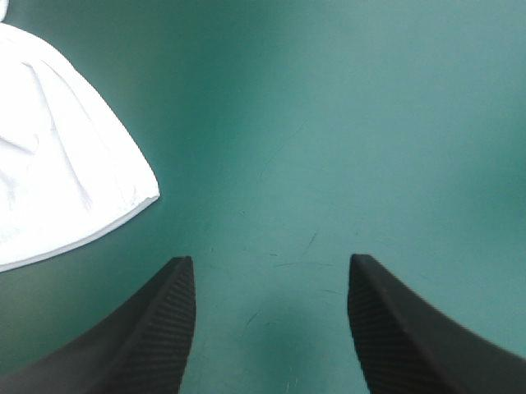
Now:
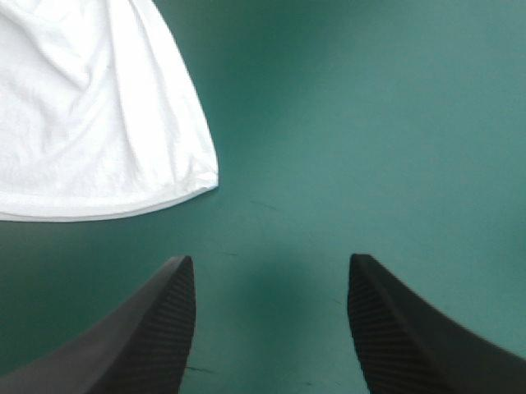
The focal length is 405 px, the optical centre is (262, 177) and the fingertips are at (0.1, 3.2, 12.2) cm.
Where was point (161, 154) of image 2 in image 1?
[108, 184]
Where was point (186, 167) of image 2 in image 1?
[131, 188]
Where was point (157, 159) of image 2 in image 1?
[106, 189]
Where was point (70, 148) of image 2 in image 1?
[32, 200]
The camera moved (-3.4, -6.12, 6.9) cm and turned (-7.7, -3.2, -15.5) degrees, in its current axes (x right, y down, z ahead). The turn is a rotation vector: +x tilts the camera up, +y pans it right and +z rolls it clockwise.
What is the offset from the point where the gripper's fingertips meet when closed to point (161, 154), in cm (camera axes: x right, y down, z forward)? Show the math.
Same point in image 1: (108, 184)
Lens distortion: small
Without the rotation = (108, 184) rotated by (7.7, 3.2, 15.5) degrees = (142, 92)
Parallax in y = 92 - 154 = -62 px
Pixels from centre = 92 - 177 = -85 px
Depth = (focal length * move down - pixels from centre * move ahead) / parallax = (405 * (-6.12) - (-85) * 6.9) / (-62) = (-2478.6 - (-586.5)) / (-62) = -1892.1 / (-62) = 30.5 cm
Right of the camera = (x - centre x) * depth / focal length = (161 - 262) * 30.5 / 405 = -7.6 cm
Down from the camera = (y - centre y) * depth / focal length = (154 - 177) * 30.5 / 405 = -1.7 cm
From the fingertips = (right, down, depth) - fingertips = (-7.6, -1.7, 30.5) - (0.1, 3.2, 12.2) = (-7.7, -4.9, 18.3) cm
Would closing now pinch that exact spot? no
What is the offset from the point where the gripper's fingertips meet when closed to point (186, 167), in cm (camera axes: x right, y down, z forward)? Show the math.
Same point in image 1: (131, 188)
Lens distortion: small
Without the rotation = (131, 188) rotated by (7.7, 3.2, 15.5) degrees = (163, 102)
Parallax in y = 102 - 167 = -65 px
Pixels from centre = 102 - 177 = -75 px
Depth = (focal length * move down - pixels from centre * move ahead) / parallax = (405 * (-6.12) - (-75) * 6.9) / (-65) = (-2478.6 - (-517.5)) / (-65) = -1961.1 / (-65) = 30.2 cm
Right of the camera = (x - centre x) * depth / focal length = (186 - 262) * 30.2 / 405 = -5.7 cm
Down from the camera = (y - centre y) * depth / focal length = (167 - 177) * 30.2 / 405 = -0.7 cm
From the fingertips = (right, down, depth) - fingertips = (-5.7, -0.7, 30.2) - (0.1, 3.2, 12.2) = (-5.8, -3.9, 18.0) cm
Would closing now pinch that exact spot? no
